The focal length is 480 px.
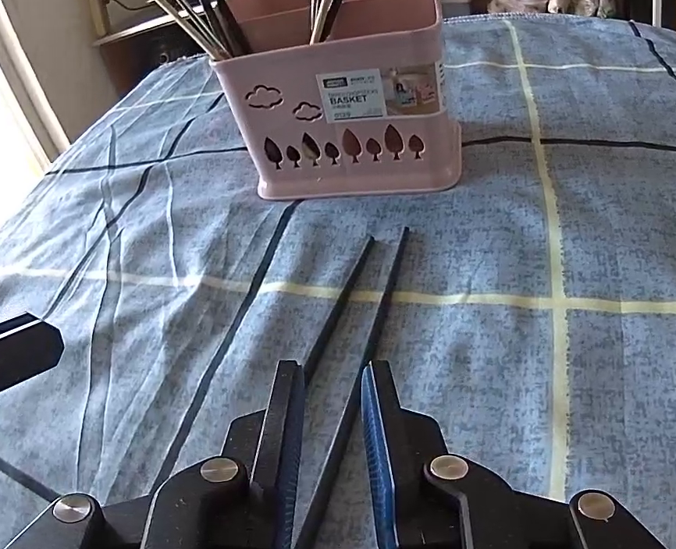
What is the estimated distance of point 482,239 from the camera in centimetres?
26.2

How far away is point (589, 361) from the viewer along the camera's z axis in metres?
0.192

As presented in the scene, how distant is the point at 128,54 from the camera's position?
4.877 ft

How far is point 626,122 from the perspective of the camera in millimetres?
313

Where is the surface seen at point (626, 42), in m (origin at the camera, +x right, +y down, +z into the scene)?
(0.324, -0.255, 0.419)

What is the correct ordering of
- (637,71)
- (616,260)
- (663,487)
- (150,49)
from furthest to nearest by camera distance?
(150,49), (637,71), (616,260), (663,487)

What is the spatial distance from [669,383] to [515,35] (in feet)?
1.445

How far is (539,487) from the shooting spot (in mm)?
161

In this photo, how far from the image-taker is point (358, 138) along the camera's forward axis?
0.980ft

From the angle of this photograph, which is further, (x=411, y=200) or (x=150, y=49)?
(x=150, y=49)

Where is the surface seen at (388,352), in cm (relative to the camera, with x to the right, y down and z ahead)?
(2.4, 3.7, 22.6)

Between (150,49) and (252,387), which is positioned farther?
(150,49)

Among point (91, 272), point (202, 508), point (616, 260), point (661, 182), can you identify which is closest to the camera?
point (202, 508)

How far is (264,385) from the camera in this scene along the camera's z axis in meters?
0.227

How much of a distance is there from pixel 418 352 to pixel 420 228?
0.291 feet

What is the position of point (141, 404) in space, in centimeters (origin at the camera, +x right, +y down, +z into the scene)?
(-10.3, 6.9, 23.3)

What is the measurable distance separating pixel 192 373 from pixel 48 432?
9.7cm

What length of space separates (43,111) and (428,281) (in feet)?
5.027

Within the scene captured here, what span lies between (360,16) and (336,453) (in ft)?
0.834

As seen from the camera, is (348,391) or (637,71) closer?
(348,391)

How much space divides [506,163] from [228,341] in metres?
0.214

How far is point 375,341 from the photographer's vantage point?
9.06 inches

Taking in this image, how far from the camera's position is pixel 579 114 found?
333mm
